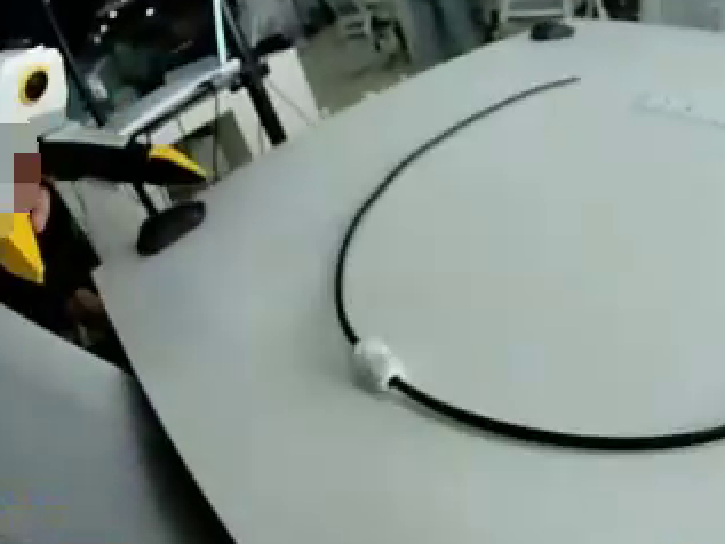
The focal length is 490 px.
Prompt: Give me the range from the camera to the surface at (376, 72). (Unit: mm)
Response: 4148

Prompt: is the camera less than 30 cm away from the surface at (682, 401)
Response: yes

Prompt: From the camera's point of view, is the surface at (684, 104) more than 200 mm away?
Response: yes

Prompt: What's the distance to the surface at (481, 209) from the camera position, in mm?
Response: 391

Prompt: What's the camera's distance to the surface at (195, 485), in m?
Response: 0.260

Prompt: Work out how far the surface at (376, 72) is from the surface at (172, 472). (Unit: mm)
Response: 4344

